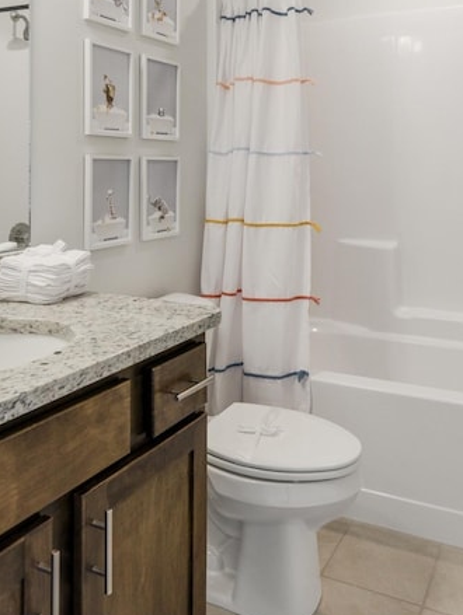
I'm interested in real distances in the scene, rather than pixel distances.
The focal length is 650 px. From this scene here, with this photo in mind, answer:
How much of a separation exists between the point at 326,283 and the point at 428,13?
1371mm

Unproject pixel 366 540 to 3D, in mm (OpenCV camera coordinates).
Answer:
(473, 790, 2406)

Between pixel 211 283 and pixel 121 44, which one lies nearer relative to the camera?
pixel 121 44

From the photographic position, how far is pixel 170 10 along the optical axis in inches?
84.0

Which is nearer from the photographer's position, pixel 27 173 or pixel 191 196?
pixel 27 173

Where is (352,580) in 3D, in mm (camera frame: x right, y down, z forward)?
(380, 833, 2178)

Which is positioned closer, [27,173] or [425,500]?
[27,173]

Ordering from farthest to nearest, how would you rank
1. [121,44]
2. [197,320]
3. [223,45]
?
1. [223,45]
2. [121,44]
3. [197,320]

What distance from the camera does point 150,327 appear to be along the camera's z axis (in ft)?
4.44

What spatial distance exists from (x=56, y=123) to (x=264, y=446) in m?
1.07

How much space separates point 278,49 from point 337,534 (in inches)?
69.0

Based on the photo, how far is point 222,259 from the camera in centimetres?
244

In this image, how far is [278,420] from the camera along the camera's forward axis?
2.06 m

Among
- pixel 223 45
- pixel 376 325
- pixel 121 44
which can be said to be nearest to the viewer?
pixel 121 44

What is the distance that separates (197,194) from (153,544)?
141 cm

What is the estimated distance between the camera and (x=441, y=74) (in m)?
2.81

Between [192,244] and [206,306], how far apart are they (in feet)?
1.34

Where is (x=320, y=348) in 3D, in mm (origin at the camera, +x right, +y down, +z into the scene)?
(428, 181, 3166)

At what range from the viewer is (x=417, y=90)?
9.43ft

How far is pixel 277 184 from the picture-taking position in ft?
7.60

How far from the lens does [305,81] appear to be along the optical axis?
2281mm

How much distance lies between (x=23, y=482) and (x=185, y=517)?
55cm

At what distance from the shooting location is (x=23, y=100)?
1.62 m
